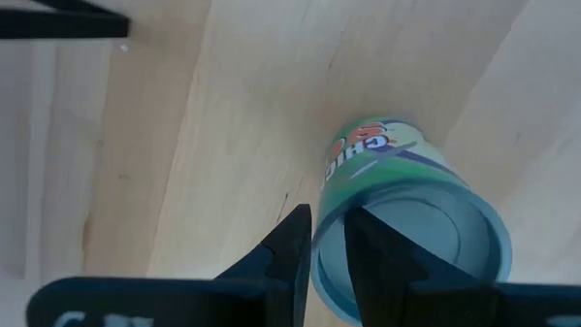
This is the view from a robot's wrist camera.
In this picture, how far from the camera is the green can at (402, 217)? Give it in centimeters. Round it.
Looking through the camera, the green can at (402, 217) is about 11 centimeters away.
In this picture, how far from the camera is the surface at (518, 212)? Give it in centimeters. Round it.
Looking through the camera, the surface at (518, 212) is about 18 centimeters away.
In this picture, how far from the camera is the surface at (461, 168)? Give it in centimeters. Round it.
Looking through the camera, the surface at (461, 168) is about 17 centimeters away.
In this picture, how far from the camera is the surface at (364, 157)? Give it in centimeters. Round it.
Looking through the camera, the surface at (364, 157) is about 12 centimeters away.
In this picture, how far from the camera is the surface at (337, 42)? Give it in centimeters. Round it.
Looking through the camera, the surface at (337, 42) is about 16 centimeters away.
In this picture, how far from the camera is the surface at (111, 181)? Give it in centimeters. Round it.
Looking through the camera, the surface at (111, 181) is about 21 centimeters away.
